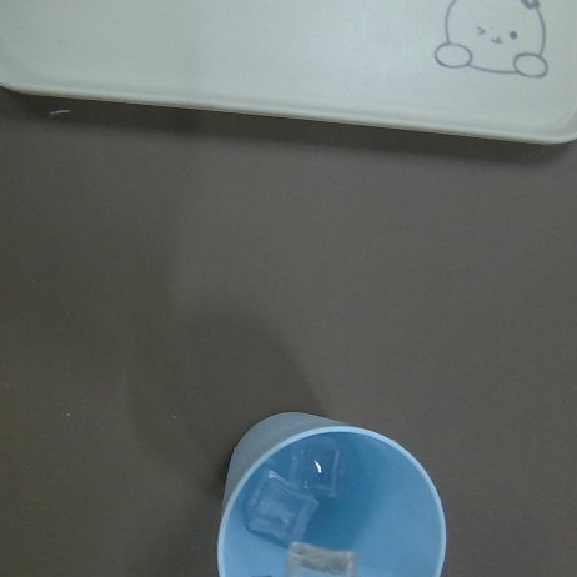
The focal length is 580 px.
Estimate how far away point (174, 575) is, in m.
0.261
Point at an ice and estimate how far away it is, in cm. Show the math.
Pixel: (280, 511)
Edges: (250, 494), (308, 523)
Apparent span = sqrt((308 - 250)^2 + (523 - 494)^2) = 65 px
True span: about 2.9 cm
Distance = focal length * true span / apparent span = 580 * 2.9 / 65 = 25.9 cm
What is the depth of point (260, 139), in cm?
26.8
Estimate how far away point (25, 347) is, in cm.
25.2
